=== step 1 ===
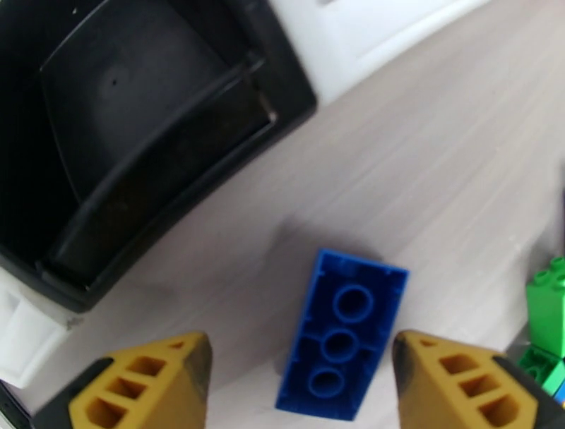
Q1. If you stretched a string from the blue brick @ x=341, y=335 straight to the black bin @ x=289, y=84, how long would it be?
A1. 3.3 in.

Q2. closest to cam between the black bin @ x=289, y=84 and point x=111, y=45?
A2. The black bin @ x=289, y=84.

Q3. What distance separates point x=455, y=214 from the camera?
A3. 4.4 in.

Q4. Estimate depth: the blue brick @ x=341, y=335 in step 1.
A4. 3.8 in.

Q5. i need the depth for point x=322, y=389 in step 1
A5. 3.6 in.

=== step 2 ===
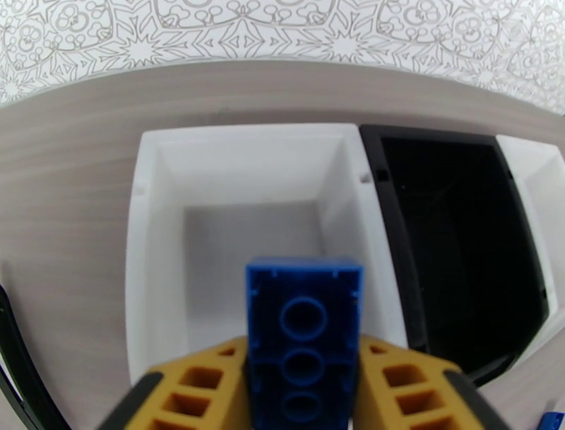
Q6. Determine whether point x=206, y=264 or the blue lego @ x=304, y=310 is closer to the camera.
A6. The blue lego @ x=304, y=310.

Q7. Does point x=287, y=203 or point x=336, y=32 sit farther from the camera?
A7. Point x=336, y=32.

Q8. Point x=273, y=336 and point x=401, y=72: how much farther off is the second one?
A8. 9.4 in.

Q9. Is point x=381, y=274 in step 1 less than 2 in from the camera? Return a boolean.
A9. False

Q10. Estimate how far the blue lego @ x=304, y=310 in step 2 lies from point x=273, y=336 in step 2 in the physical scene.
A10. 0.5 in.

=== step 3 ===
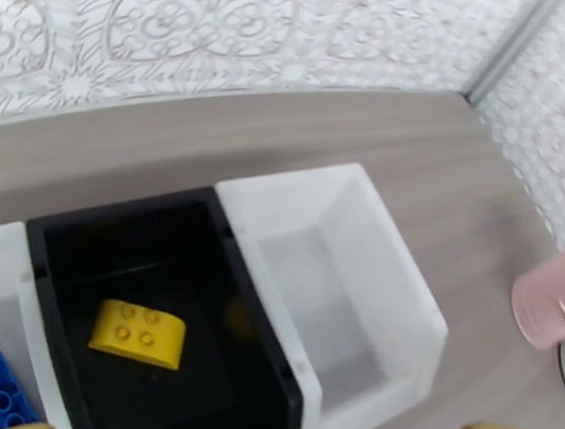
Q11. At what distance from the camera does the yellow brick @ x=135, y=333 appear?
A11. 10.4 in.

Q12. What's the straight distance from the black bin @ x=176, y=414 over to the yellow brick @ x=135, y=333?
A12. 2.4 in.

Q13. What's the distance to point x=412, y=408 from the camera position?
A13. 12.9 in.

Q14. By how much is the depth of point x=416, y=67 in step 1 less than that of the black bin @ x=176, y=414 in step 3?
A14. 5.8 in.

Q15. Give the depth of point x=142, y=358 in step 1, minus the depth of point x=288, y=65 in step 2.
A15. -8.7 in.

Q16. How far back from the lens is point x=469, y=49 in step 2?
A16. 12.1 in.

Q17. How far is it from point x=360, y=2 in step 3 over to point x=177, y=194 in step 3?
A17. 12.6 in.

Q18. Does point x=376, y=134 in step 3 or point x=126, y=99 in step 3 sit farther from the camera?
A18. Point x=376, y=134 in step 3.

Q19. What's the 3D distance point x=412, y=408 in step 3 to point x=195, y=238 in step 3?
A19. 8.7 in.

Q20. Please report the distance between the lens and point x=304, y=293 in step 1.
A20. 4.4 in.

